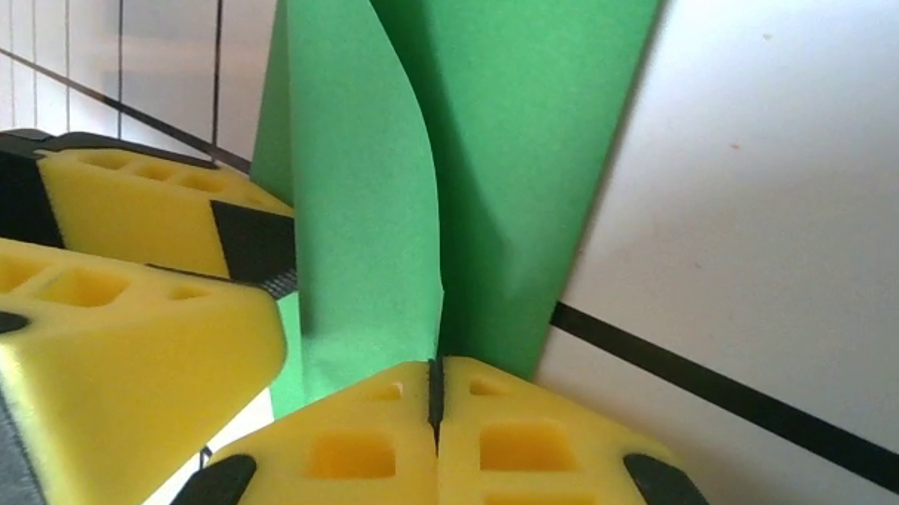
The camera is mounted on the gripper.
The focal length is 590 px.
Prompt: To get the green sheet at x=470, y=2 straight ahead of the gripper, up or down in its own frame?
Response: Up

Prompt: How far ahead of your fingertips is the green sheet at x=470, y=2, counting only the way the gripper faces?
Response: 3 centimetres

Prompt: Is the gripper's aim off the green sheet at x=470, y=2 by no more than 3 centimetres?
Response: No

